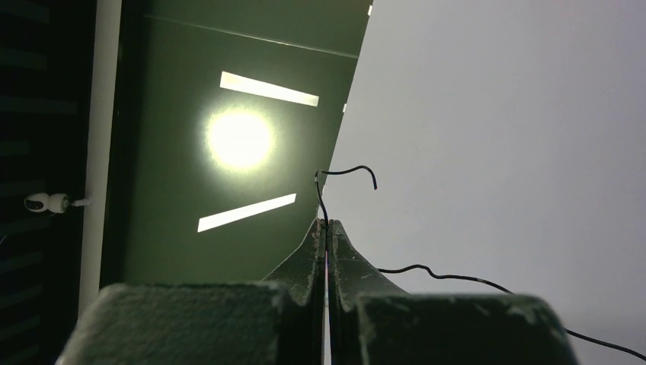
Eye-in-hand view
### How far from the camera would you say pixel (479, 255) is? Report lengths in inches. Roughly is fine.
Around 26 in.

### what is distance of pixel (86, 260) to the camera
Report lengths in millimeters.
Around 1419 mm.

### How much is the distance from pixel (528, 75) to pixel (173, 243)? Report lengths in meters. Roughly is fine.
Around 1.29 m.

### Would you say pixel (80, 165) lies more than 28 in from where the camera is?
Yes.

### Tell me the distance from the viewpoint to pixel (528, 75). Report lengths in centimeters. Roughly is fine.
Around 58 cm.

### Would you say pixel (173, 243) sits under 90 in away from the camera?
Yes.

